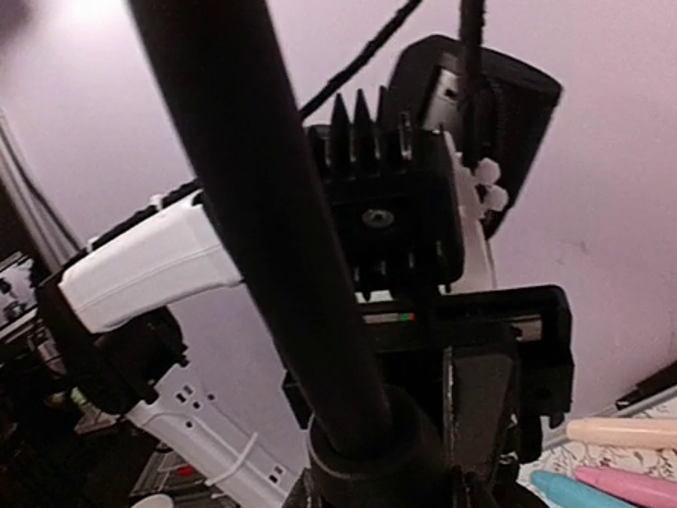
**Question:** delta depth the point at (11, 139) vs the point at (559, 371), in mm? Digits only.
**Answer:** 410

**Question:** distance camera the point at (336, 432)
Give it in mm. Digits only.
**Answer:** 70

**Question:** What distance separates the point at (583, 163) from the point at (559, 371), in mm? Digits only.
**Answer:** 409

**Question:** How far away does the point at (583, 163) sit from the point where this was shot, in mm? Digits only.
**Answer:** 501

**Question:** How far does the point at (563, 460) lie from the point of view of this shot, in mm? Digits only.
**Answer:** 530

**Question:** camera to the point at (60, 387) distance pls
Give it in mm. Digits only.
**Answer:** 3150

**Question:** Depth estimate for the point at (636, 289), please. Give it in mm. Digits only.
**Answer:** 549

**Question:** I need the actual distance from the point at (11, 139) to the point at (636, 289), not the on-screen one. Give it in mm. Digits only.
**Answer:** 806

